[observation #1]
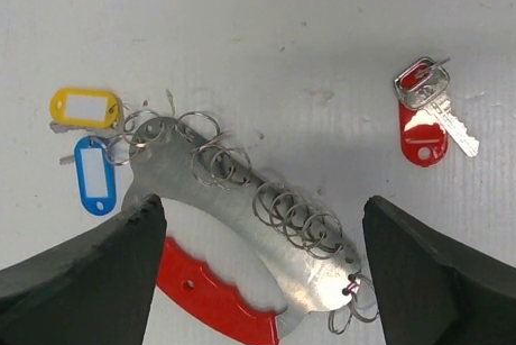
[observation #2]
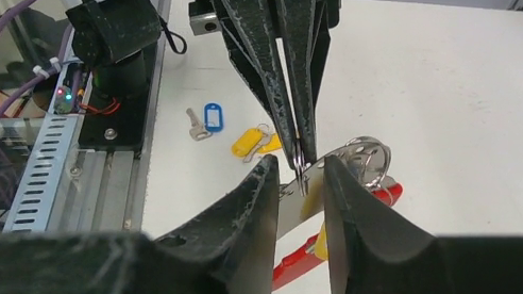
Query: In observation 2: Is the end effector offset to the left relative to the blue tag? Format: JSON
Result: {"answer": false}
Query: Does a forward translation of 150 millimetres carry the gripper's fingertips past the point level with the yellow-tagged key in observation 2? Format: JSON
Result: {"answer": false}
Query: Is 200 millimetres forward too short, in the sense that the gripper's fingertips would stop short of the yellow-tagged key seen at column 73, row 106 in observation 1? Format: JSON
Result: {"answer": false}
